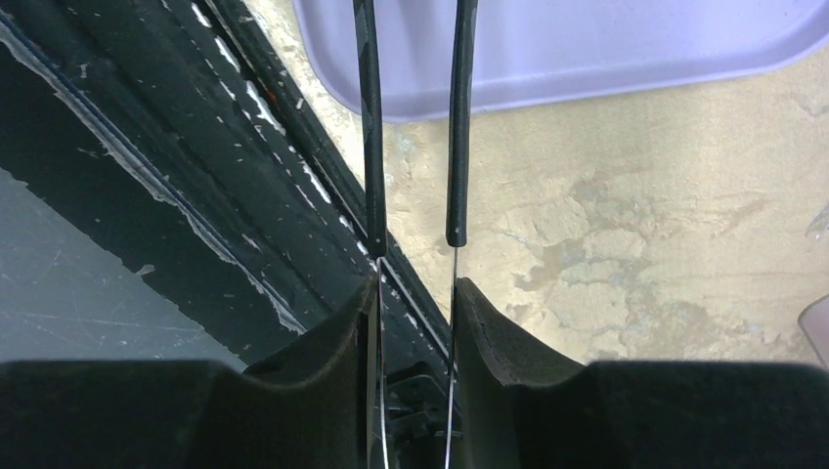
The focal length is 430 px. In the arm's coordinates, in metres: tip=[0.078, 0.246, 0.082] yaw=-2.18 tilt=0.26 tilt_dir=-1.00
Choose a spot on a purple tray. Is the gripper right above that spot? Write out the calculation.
Purple tray: pixel (562, 49)
Going straight down, the gripper lands at: (403, 177)
Gap right in the image ≈ 0.067 m
Gap up in the image ≈ 0.059 m
Image right, in the arm's axes = (cos(yaw), sin(yaw)) = (cos(-2.18), sin(-2.18)) = (-0.572, -0.820)
Image up, in the arm's axes = (-sin(yaw), cos(yaw)) = (0.820, -0.572)
Move = gap right * image right + gap up * image up = 0.067 * (-0.572, -0.820) + 0.059 * (0.820, -0.572) = (0.010, -0.089) m
Goal = tip + move = (0.078, 0.246) + (0.010, -0.089) = (0.088, 0.157) m
Distance to move = sqrt(0.010^2 + (-0.089)^2) = 0.090 m
Lined up (within 0.02 m)? 0.090 >= 0.02, so no
